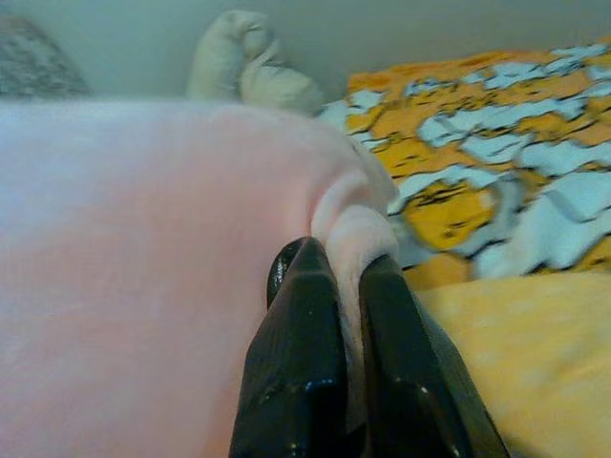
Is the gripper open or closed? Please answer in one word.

Closed

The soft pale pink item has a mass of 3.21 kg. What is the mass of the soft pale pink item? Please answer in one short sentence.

The mass of the soft pale pink item is 3.21 kg.

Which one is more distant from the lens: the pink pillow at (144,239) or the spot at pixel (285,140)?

spot at pixel (285,140)

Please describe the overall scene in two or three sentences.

A dark gripper is positioned at the edge of a soft, pale pink item that fills much of the left side of the view. To the right are a plain yellow fabric surface and a patterned fabric in orange, pale blue and black. A cream-coloured, knotted or rolled soft object rests in the background against a plain, pale wall.

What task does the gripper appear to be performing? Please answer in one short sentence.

The gripper appears to be grasping a soft, pale pink item by its edge, possibly to move it.

